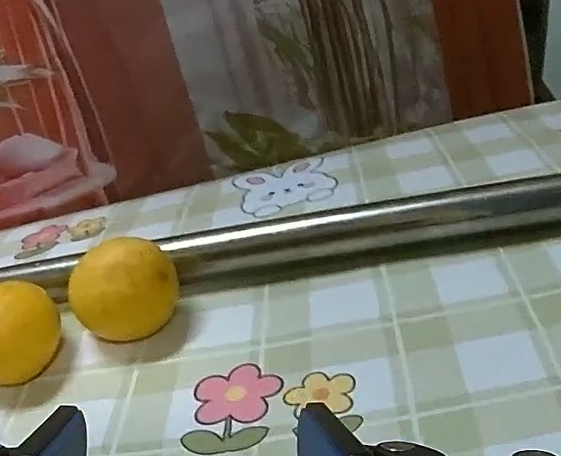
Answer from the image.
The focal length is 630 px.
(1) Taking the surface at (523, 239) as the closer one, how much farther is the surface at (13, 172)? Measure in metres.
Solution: 0.378 meters
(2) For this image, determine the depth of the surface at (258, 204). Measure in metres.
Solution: 0.454 meters
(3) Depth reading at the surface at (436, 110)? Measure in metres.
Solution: 0.701 meters
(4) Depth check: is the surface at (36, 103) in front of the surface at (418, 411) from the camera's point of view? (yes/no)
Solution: no
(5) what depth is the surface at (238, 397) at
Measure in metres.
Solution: 0.280 meters
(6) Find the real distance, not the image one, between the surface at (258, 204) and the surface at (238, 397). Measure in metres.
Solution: 0.198 meters
